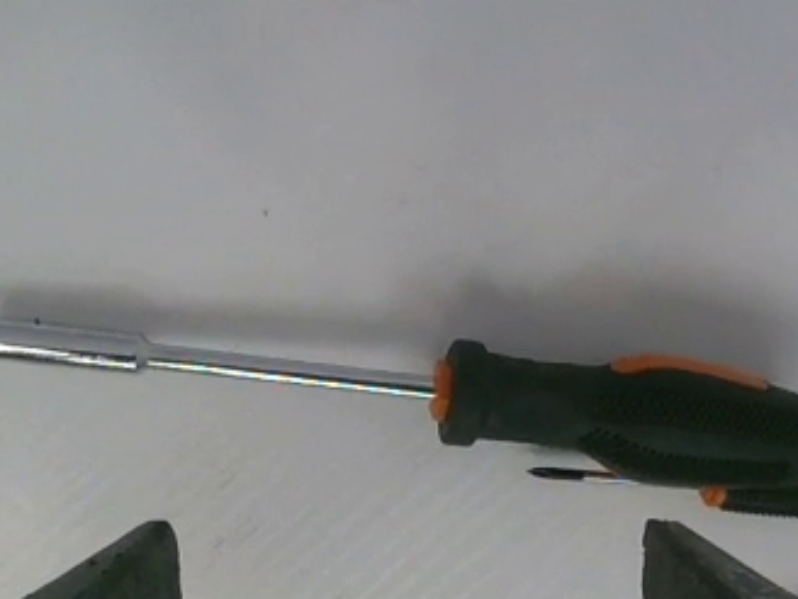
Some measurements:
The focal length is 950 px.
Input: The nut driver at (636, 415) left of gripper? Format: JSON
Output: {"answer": false}
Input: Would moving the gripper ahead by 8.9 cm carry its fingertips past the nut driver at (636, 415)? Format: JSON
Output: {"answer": true}
